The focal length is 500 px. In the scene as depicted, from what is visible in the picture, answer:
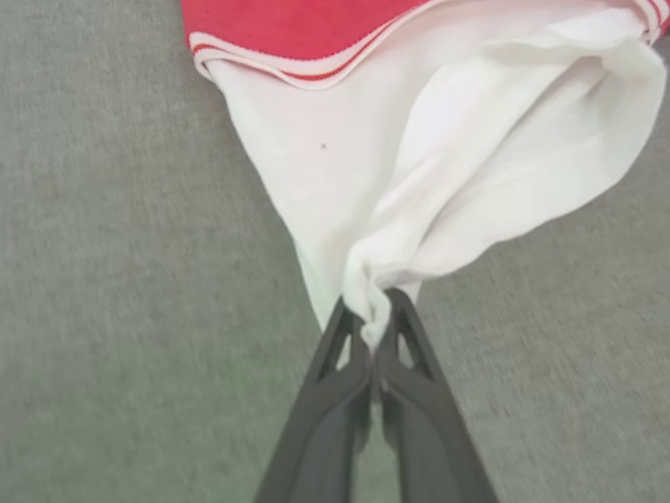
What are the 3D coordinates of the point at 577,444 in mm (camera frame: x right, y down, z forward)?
(79, 63, 158)

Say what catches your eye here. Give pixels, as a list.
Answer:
- white sleeve (446,151)

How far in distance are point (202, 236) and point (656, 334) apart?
0.550 ft

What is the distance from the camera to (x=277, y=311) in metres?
0.179

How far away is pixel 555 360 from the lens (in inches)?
6.54

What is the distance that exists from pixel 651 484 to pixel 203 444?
145mm

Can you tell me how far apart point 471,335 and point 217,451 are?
0.091 m

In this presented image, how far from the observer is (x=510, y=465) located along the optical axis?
15.8 centimetres

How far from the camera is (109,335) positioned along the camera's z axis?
7.17 inches

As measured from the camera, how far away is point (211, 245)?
0.622 feet

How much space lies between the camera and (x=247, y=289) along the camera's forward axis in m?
0.183

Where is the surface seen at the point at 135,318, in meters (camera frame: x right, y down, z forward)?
(-0.070, 0.023, 0.183)

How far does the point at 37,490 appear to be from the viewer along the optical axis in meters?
0.169

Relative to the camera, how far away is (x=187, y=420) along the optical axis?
170 mm

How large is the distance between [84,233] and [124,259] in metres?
0.021
